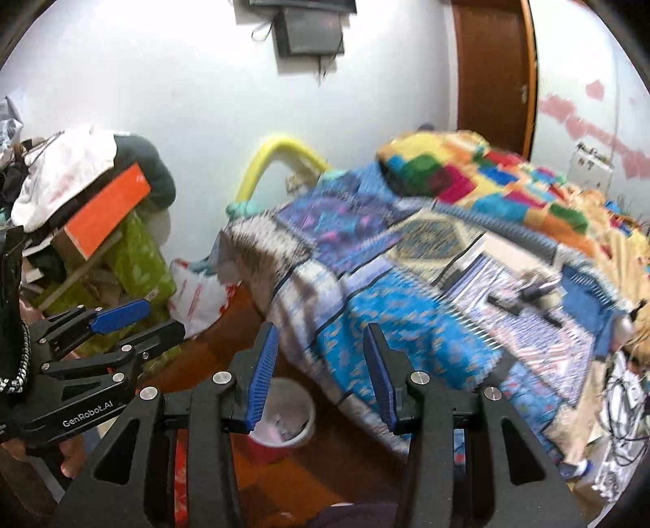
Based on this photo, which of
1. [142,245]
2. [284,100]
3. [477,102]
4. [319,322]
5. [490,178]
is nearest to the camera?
[319,322]

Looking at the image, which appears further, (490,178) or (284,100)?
(284,100)

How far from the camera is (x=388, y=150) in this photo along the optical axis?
818 millimetres

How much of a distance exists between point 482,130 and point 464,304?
2.762 m

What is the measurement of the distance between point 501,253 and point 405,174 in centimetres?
44.6

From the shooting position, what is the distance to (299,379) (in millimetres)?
772

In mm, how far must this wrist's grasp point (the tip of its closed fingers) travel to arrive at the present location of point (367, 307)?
277

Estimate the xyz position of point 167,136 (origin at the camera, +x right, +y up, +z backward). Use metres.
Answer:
(-0.619, 0.548, -0.793)

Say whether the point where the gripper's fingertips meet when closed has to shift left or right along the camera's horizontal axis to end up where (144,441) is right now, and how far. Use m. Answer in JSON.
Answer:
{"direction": "left", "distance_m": 0.049}

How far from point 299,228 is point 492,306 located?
1.308 ft

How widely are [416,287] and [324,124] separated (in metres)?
1.247

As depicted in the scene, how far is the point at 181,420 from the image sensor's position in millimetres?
62

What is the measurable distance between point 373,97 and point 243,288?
1.499 metres

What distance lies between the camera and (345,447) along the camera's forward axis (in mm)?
586

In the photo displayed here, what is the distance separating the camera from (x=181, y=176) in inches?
36.42

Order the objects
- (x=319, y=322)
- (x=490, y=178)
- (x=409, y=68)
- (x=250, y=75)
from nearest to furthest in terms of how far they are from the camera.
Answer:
(x=319, y=322)
(x=490, y=178)
(x=250, y=75)
(x=409, y=68)

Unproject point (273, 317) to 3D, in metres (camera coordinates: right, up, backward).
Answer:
(-0.083, -0.091, -0.466)

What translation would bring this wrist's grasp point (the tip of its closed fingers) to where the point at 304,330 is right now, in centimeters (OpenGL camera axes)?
(-2.5, -7.4, -31.2)

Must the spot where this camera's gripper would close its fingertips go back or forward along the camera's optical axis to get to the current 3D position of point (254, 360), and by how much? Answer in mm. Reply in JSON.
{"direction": "back", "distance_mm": 41}

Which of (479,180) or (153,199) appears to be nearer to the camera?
(479,180)

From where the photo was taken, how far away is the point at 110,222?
0.418 meters

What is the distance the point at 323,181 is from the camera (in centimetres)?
92.4

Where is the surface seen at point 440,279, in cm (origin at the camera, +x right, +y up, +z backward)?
(21.9, -1.8, -40.9)

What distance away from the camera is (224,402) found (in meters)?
0.068

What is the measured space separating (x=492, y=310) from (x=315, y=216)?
1.338 ft

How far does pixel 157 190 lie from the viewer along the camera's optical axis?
0.755 metres

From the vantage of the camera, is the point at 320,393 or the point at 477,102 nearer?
the point at 320,393
